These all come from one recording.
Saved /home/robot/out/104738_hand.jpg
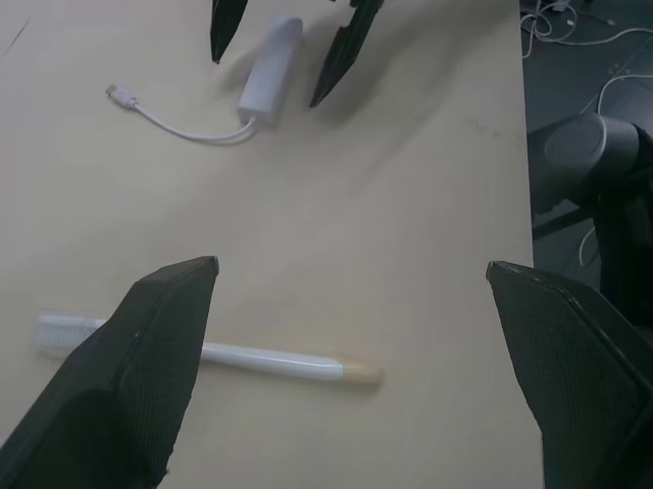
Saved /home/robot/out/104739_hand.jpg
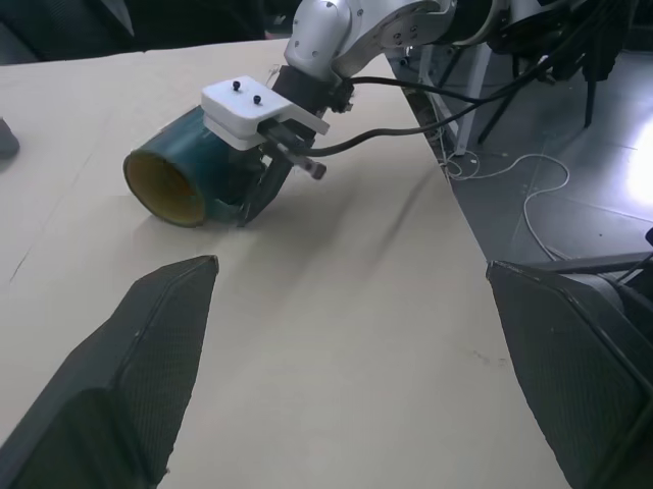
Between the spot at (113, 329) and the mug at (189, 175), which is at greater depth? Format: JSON {"result": "mug at (189, 175)"}
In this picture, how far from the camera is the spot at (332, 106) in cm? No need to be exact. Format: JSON {"result_cm": 33}
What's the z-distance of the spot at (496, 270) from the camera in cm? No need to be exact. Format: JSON {"result_cm": 10}
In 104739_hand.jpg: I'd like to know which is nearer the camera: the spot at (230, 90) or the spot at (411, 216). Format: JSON {"result": "spot at (230, 90)"}
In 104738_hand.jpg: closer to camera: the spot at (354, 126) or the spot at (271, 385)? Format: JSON {"result": "spot at (271, 385)"}
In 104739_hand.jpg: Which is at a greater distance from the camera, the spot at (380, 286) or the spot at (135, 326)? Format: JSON {"result": "spot at (380, 286)"}
